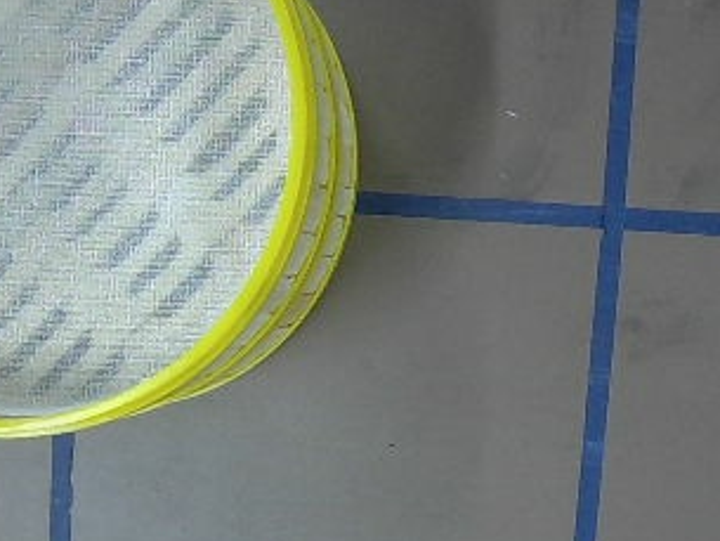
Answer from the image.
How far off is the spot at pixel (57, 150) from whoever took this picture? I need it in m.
It's 0.421 meters away.

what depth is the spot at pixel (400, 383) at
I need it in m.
Estimated at 0.492 meters.

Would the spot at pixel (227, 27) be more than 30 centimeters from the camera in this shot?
Yes.

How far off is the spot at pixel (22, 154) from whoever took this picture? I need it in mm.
Maybe 422 millimeters.

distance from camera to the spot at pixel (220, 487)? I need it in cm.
Depth: 50.4 centimeters.

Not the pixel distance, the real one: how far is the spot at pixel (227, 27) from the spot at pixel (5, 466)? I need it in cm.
approx 23.8 centimeters

